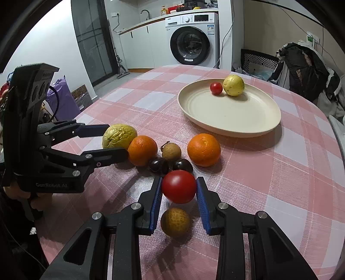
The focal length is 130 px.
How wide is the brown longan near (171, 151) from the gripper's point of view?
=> 2.2 cm.
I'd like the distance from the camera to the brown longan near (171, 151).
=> 15.0 cm.
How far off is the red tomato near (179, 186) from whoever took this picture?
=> 10.1 cm.
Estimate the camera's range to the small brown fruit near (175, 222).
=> 9.7 cm.
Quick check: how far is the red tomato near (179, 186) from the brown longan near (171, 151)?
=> 5.6 cm.
